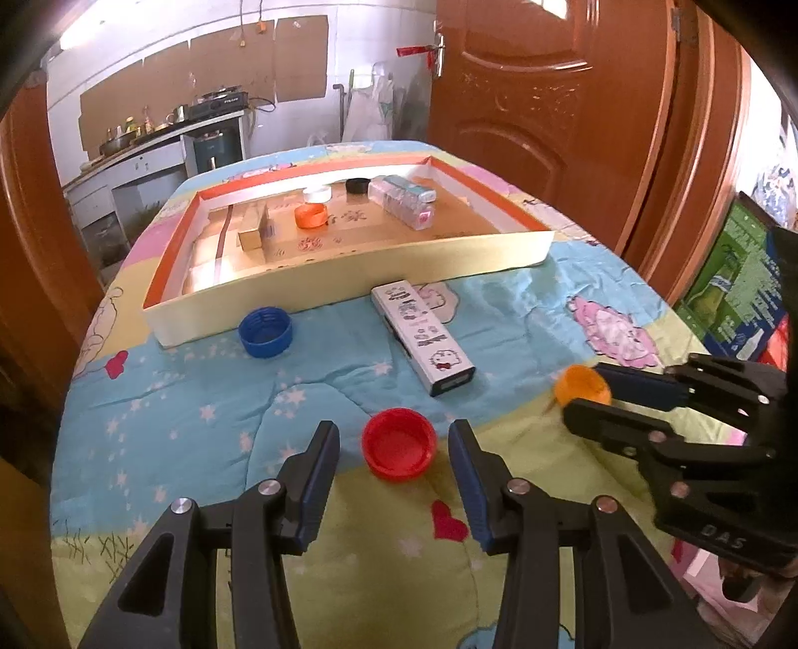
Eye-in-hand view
Q1. How wide is the red cap near x=400, y=442 from the gripper's point of view?
a. 31 mm b. 55 mm c. 100 mm d. 17 mm
A1. a. 31 mm

Q2. What's the distance to the orange cap near x=580, y=382 from the camera position?
a. 73 mm b. 39 mm c. 136 mm
A2. c. 136 mm

Q3. How far away from the viewer does the red cap near x=400, y=442 sit?
a. 128 mm b. 204 mm c. 324 mm d. 81 mm
A3. a. 128 mm

